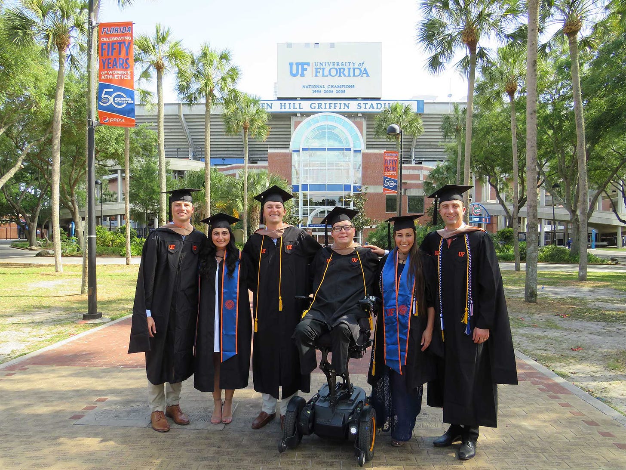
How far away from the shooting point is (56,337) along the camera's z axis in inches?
295

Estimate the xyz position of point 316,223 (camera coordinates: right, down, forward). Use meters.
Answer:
(0.33, -1.16, 42.56)

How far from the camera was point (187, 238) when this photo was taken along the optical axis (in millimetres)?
4043

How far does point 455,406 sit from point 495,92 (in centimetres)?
2085

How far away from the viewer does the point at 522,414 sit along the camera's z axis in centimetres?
426

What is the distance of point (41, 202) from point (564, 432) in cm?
5125

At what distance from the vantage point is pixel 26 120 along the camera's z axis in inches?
891

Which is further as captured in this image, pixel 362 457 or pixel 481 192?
pixel 481 192

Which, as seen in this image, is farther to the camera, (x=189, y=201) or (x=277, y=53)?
(x=277, y=53)

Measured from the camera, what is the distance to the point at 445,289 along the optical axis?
3578mm

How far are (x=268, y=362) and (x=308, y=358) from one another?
0.65 metres

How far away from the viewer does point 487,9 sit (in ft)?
48.8

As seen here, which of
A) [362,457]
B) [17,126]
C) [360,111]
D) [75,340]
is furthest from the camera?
[360,111]

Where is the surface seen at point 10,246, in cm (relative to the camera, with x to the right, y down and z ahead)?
(-3206, 121, 4444)

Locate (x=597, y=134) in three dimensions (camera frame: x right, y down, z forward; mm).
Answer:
(12260, -4339, 18047)

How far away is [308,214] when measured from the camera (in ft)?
141

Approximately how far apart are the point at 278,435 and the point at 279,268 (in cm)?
150

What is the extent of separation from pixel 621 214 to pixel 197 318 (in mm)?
67088

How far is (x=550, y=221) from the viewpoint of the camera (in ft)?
218

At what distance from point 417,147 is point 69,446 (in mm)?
55735

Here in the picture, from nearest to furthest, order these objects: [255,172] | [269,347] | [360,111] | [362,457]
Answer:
[362,457], [269,347], [255,172], [360,111]

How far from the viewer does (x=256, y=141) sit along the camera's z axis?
179ft

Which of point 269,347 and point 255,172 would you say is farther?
point 255,172
